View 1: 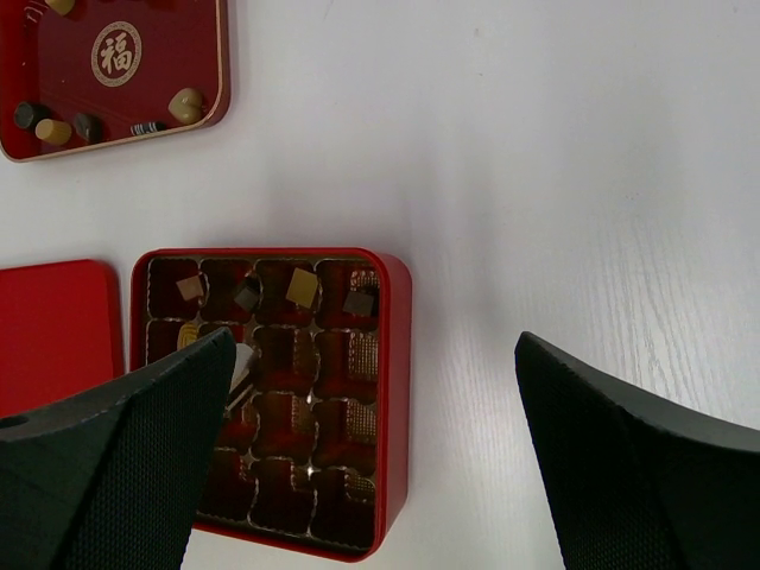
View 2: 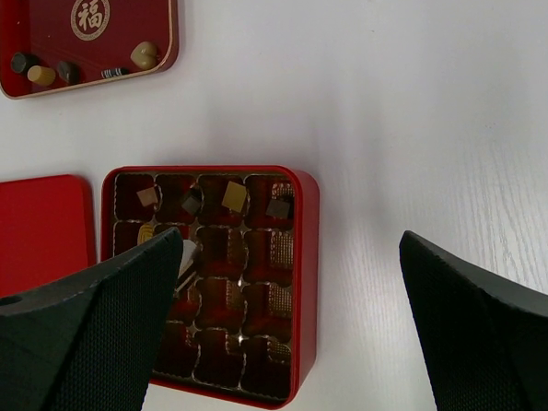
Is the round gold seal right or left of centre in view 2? left
